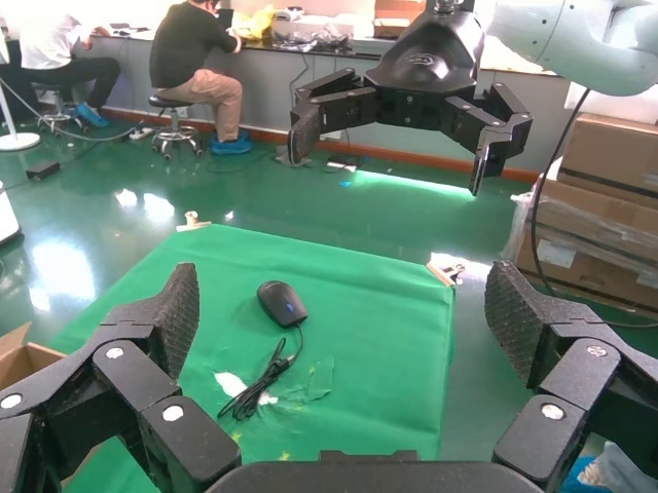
### If I drew a straight line from pixel 268,305 to the small black oval mouse at 282,303, how long would it be?
0.02 m.

### what depth is pixel 475,437 at
1.46 m.

### Estimate how far from the lens pixel 630,300 is.
1.95 m.

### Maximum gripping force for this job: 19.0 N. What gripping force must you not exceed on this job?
19.0 N

### Of the small black oval mouse at 282,303 and pixel 556,239, which is a longer way from the camera?
Pixel 556,239.

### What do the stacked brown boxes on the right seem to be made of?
Cardboard

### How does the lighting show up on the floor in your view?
Bright, with glossy reflections

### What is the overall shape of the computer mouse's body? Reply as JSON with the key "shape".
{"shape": "oval"}

